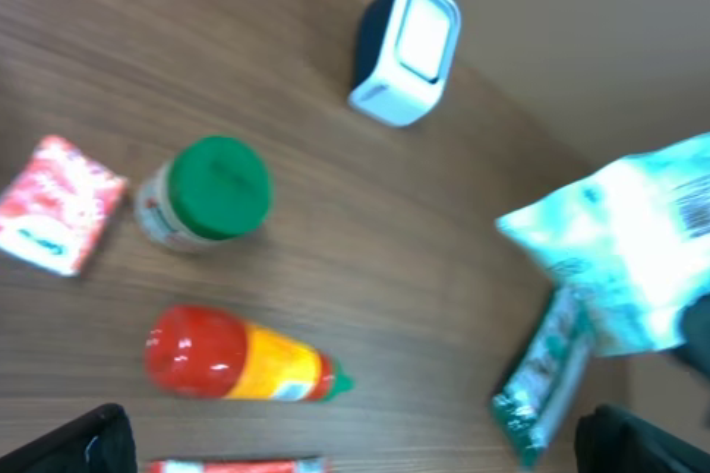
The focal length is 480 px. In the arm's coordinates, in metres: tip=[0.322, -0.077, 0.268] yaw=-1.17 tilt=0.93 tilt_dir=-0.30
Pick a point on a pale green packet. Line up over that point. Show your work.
Pale green packet: pixel (640, 236)
Where the gripper would land: (71, 376)
Error right in the image ≈ 0.122 m
Error up in the image ≈ 0.059 m
Image right, in the arm's axes = (cos(yaw), sin(yaw)) = (cos(-1.17), sin(-1.17)) = (0.390, -0.921)
Image up, in the arm's axes = (-sin(yaw), cos(yaw)) = (0.921, 0.390)
Move = error right · image right + error up · image up = 0.122 · (0.390, -0.921) + 0.059 · (0.921, 0.390) = (0.102, -0.089) m
Target = tip + move = (0.322, -0.077) + (0.102, -0.089) = (0.424, -0.166) m
Length of the move = √(0.102² + (-0.089)²) = 0.135 m
Lined up before the move (within 0.02 m)? 0.135 ≥ 0.02, so no
